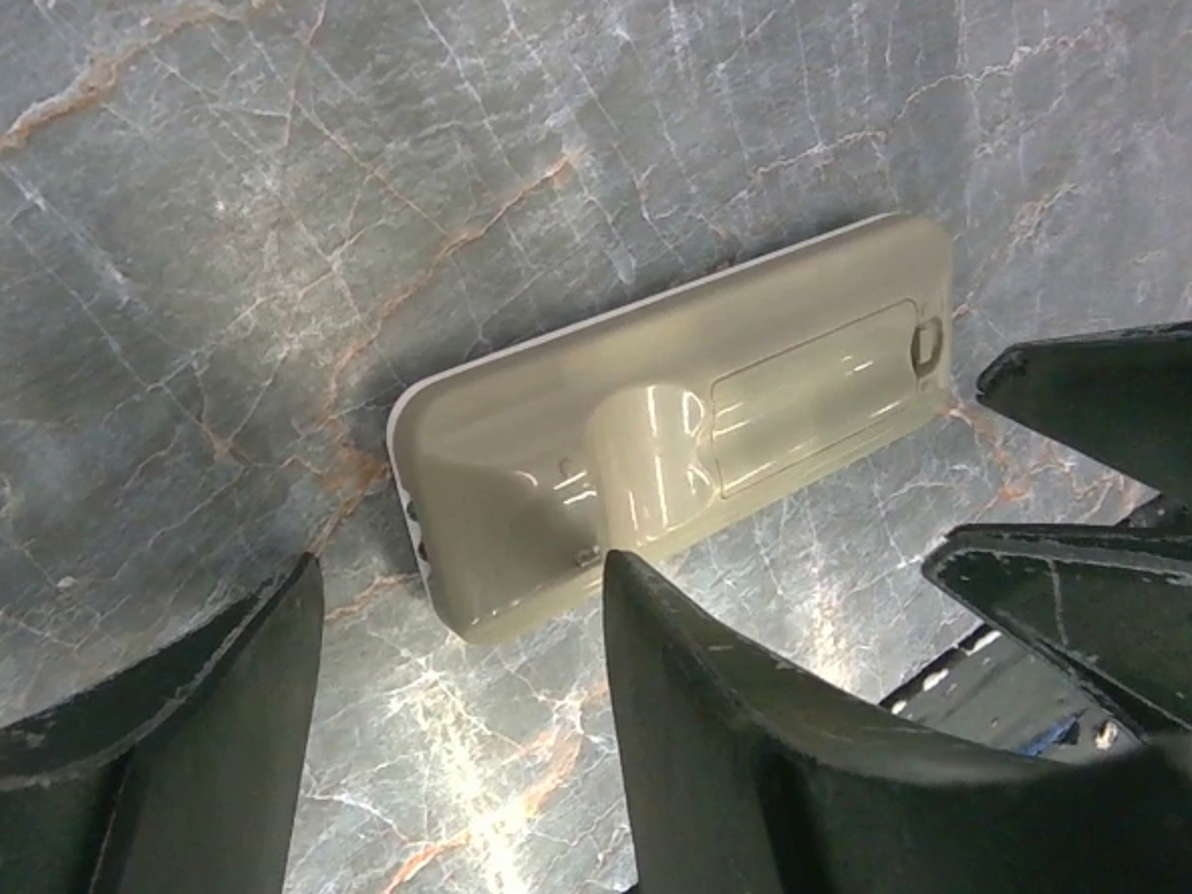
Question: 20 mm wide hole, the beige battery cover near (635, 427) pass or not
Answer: No.

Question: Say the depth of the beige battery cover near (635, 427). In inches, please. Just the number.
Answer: 6

